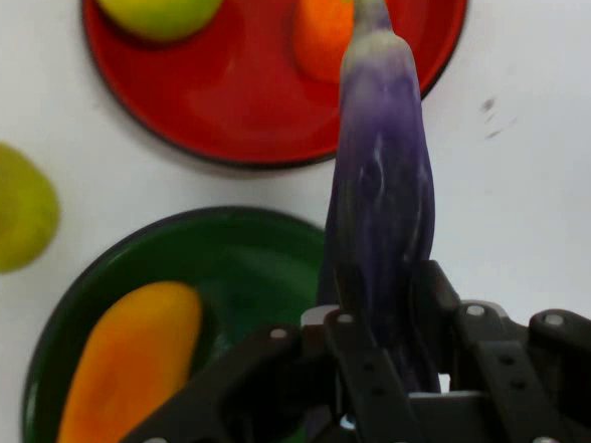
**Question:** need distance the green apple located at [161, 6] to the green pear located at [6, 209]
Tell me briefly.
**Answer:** Just about 144 mm.

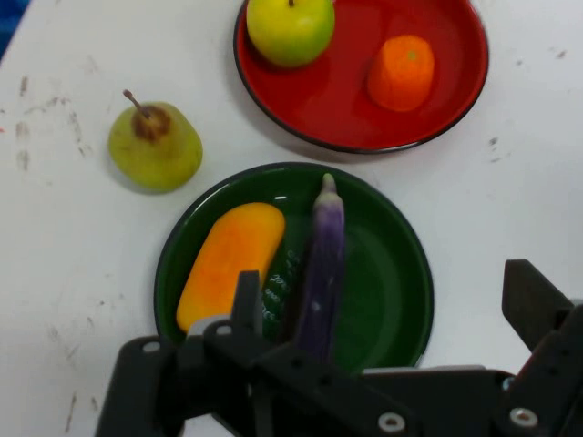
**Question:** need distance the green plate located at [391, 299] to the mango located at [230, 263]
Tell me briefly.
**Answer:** Just about 140 mm.

